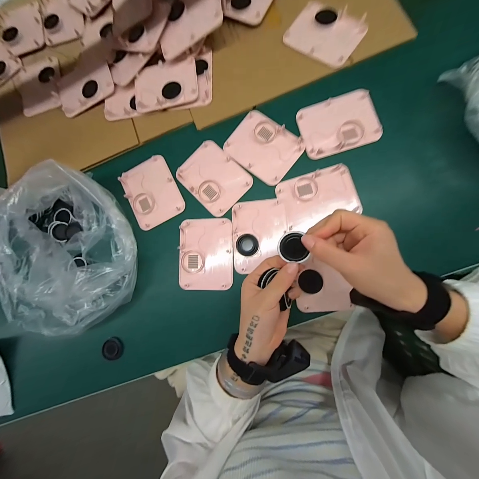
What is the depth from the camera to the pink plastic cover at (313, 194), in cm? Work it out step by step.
Edge pixels: (284, 210), (354, 186)
Actual size across the view ≈ 12.5 cm
Size in the image = √((354 − 284)² + (210 − 186)²) = 74 px
Focal length ≈ 200 px
Depth = focal length × actual size / size in the image = 200 × 12.5 / 74 = 33.8 cm
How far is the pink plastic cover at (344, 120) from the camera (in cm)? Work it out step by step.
Edge pixels: (301, 136), (376, 113)
Actual size across the view ≈ 13.6 cm
Size in the image = √((376 − 301)² + (136 − 113)²) = 78 px
Depth = focal length × actual size / size in the image = 200 × 13.6 / 78 = 34.9 cm
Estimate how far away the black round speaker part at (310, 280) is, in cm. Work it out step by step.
Edge pixels: (297, 281), (323, 281)
Actual size across the view ≈ 4.2 cm
Size in the image = 323 − 297 = 26 px
Depth = focal length × actual size / size in the image = 200 × 4.2 / 26 = 32.3 cm
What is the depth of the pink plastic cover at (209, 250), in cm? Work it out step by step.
Edge pixels: (205, 218), (205, 290)
Actual size across the view ≈ 12.9 cm
Size in the image = 290 − 218 = 72 px
Depth = focal length × actual size / size in the image = 200 × 12.9 / 72 = 35.8 cm
